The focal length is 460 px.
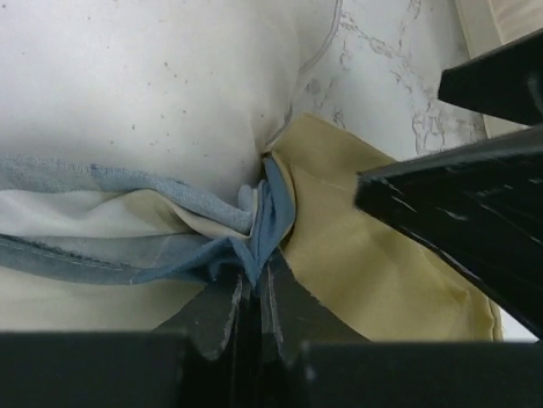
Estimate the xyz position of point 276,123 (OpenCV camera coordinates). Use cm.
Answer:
(0.2, -3.3, 18.8)

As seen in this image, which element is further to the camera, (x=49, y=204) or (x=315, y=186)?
(x=315, y=186)

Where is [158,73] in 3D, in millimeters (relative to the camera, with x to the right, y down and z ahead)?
(-41, -47, 162)

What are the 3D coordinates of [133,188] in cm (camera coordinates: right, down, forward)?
(-4.6, -0.5, 15.0)

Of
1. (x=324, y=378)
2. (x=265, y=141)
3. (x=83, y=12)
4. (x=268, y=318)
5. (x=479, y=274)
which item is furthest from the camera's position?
(x=265, y=141)

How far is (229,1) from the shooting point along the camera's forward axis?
171 millimetres

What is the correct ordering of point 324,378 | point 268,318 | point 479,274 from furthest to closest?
1. point 479,274
2. point 268,318
3. point 324,378

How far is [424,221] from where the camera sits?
13.8 centimetres

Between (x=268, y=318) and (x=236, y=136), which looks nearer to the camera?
(x=268, y=318)

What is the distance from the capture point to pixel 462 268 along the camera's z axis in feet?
0.443

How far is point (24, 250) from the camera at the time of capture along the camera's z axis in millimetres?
142

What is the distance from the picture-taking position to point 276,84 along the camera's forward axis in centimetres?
18.7

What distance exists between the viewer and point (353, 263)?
0.164 metres

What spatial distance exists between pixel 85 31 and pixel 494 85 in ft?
0.543

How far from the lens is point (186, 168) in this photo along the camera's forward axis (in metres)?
0.165

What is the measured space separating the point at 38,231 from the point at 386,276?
12.1 centimetres

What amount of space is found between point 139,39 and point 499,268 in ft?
0.457

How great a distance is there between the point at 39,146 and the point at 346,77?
26.3 centimetres

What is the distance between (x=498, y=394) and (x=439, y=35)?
39.5cm

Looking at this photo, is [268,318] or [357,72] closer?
[268,318]

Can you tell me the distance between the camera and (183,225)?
14.9cm

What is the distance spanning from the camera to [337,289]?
159 mm

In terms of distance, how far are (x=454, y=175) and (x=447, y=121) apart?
27.7cm
